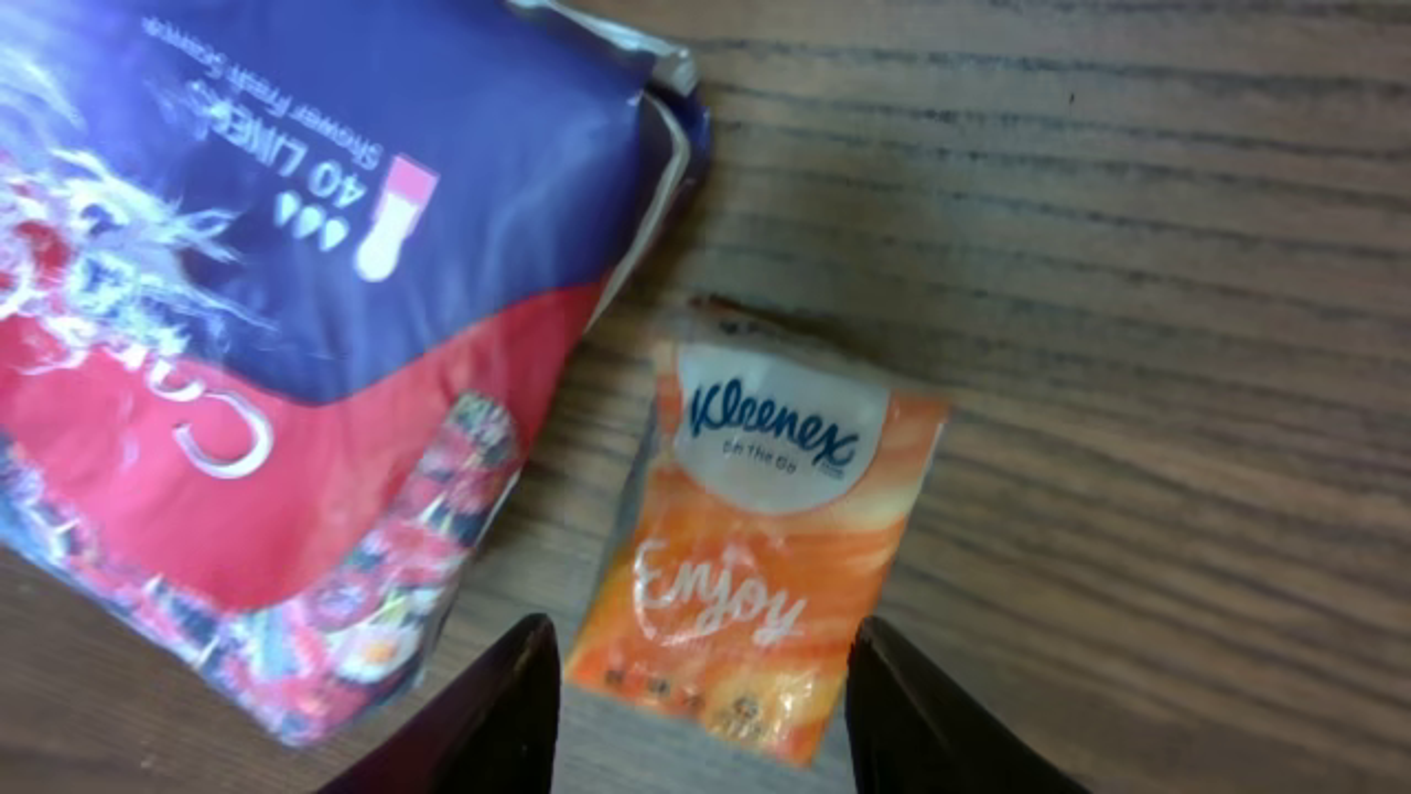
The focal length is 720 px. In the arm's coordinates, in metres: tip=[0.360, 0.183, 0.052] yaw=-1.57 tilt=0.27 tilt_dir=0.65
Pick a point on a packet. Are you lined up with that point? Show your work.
Packet: at (790, 440)
Where the gripper would land: (725, 566)
Gap right in the image ≈ 0.010 m
Gap up in the image ≈ 0.022 m
Image right, in the arm's axes = (cos(yaw), sin(yaw)) = (cos(-1.57), sin(-1.57)) = (0.001, -1.000)
Image up, in the arm's axes = (-sin(yaw), cos(yaw)) = (1.000, 0.001)
Move = gap right × image right + gap up × image up = 0.010 × (0.001, -1.000) + 0.022 × (1.000, 0.001) = (0.022, -0.010) m
New position = tip + move = (0.360, 0.183) + (0.022, -0.010) = (0.382, 0.173) m
Length of the move = √(0.022² + (-0.010)²) = 0.024 m
Lined up (within 0.02 m)? 0.024 ≥ 0.02, so no
